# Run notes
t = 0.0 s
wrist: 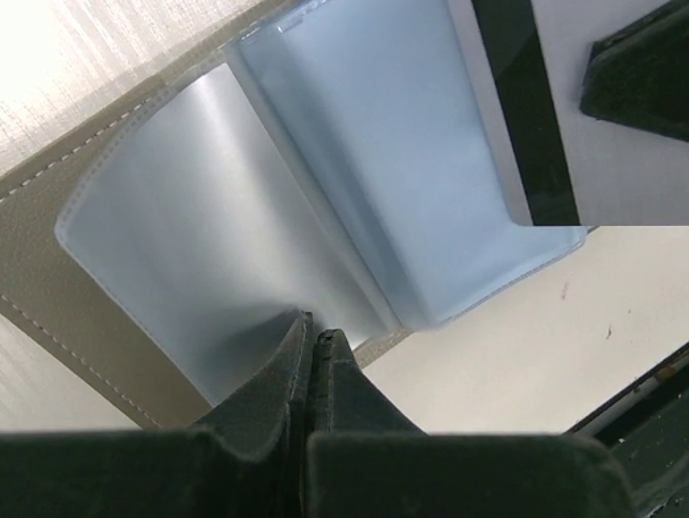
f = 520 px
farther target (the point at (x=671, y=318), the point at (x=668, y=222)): point at (x=671, y=318)
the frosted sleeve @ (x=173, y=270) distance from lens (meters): 0.132
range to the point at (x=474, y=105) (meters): 0.132
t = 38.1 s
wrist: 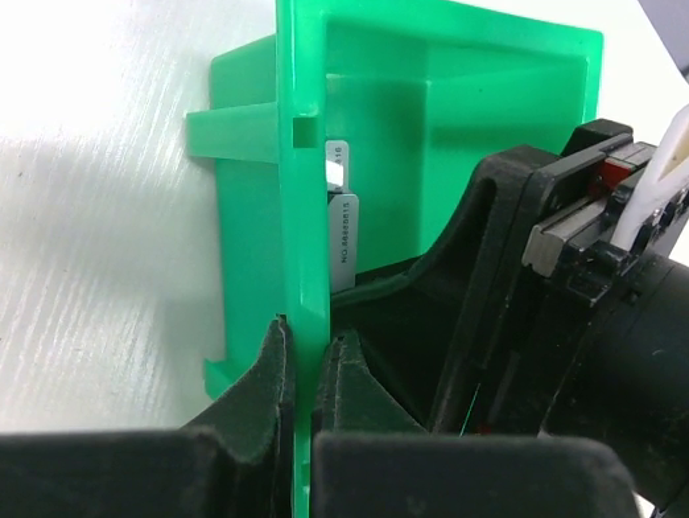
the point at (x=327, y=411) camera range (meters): 0.085
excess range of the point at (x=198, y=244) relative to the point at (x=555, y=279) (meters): 0.086
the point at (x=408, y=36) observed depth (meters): 0.136
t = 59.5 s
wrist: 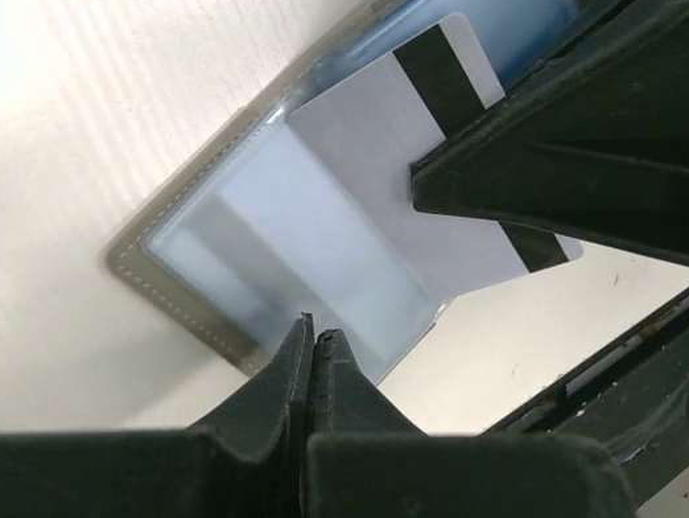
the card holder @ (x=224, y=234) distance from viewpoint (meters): 0.152
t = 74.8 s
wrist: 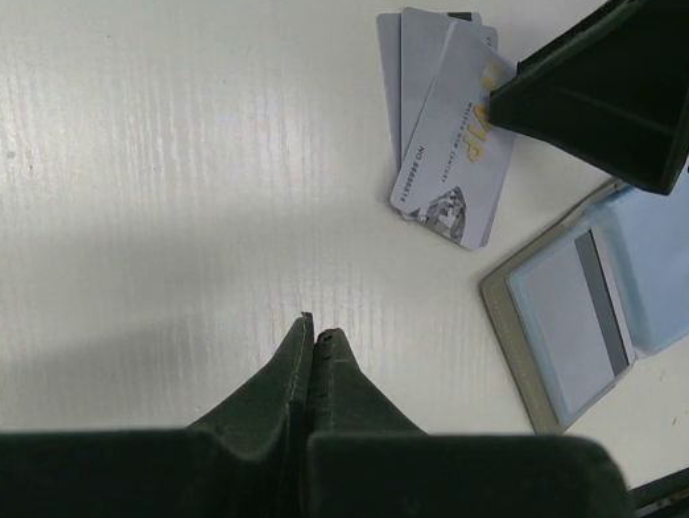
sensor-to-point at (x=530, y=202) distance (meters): 0.252
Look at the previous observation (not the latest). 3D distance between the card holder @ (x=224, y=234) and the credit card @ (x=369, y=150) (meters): 0.049
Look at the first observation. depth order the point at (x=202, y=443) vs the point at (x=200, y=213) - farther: point at (x=200, y=213)
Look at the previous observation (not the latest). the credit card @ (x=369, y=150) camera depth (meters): 0.148
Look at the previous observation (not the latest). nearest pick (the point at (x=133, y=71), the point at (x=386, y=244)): point at (x=133, y=71)
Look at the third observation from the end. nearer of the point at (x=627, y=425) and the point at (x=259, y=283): point at (x=627, y=425)
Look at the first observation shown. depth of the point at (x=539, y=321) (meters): 0.191
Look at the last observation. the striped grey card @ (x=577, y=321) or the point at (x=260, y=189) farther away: striped grey card @ (x=577, y=321)
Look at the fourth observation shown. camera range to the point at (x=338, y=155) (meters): 0.207
